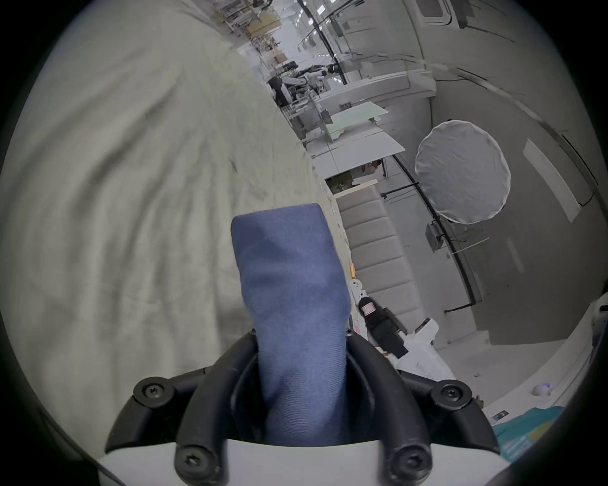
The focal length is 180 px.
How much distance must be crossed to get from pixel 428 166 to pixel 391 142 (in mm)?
1957

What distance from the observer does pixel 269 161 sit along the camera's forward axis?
41.3 centimetres

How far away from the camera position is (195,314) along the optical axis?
0.137 metres

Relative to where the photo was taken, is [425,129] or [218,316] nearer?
[218,316]

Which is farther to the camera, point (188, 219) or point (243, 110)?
point (243, 110)

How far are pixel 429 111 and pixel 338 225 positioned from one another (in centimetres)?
761.5

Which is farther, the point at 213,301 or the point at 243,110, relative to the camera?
the point at 243,110

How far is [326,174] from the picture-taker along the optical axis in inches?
117.02

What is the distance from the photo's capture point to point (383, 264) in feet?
3.411

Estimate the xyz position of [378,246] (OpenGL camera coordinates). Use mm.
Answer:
(477, -18, -1098)

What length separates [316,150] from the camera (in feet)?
12.015

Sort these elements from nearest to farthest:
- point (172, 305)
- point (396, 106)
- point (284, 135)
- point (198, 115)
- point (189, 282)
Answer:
1. point (172, 305)
2. point (189, 282)
3. point (198, 115)
4. point (284, 135)
5. point (396, 106)

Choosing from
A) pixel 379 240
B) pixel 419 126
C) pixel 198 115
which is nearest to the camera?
pixel 198 115

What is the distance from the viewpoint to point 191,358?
11.4 cm

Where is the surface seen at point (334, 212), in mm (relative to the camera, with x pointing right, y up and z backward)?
(198, 205, -1144)

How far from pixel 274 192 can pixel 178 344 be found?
34.3 cm

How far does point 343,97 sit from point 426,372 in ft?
20.865

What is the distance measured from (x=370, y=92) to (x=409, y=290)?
6.225m

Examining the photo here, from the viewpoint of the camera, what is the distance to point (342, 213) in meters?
1.332

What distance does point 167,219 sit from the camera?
0.136m

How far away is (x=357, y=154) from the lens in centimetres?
290.1

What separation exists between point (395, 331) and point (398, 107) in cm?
736.9

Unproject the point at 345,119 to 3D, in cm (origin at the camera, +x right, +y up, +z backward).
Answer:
(93.3, 284.6, -343.9)
